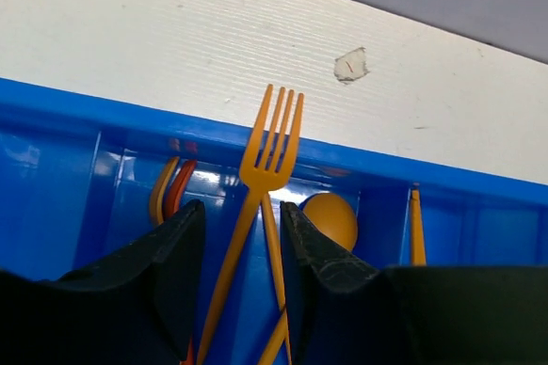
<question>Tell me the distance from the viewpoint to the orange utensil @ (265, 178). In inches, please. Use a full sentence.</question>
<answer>Relative to the camera, the orange utensil @ (265, 178) sits at a depth of 6.4 inches.</answer>
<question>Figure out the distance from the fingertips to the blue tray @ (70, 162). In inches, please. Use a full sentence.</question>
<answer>From the end effector fingertips to the blue tray it is 5.3 inches.</answer>
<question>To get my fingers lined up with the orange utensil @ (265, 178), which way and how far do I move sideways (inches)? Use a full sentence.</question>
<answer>The side-to-side move that centers the gripper on the orange utensil @ (265, 178) is 0.4 inches to the right.</answer>
